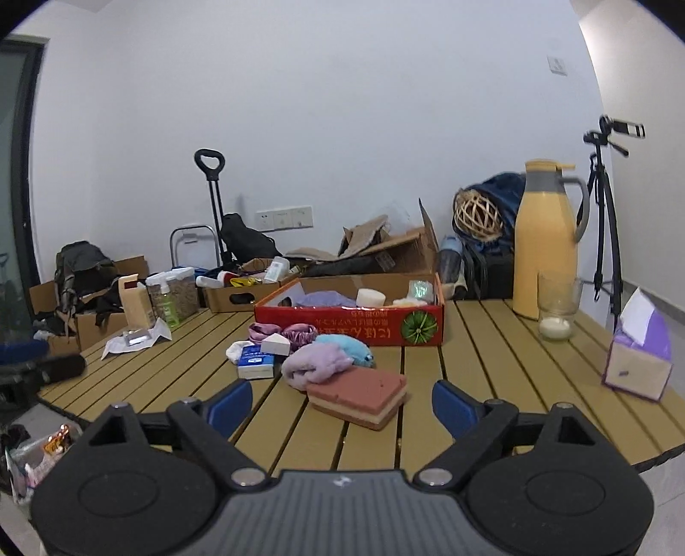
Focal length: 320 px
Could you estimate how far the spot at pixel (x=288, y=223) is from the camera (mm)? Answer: Around 1299 mm.
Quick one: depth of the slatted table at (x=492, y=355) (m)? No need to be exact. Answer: 0.44 m, roughly.
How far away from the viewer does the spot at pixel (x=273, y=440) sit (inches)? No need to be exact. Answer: The depth is 13 in.
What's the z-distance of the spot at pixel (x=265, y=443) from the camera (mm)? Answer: Estimated at 312 mm.
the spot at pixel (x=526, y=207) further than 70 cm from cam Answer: No
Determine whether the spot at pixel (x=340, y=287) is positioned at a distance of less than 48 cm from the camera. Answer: No
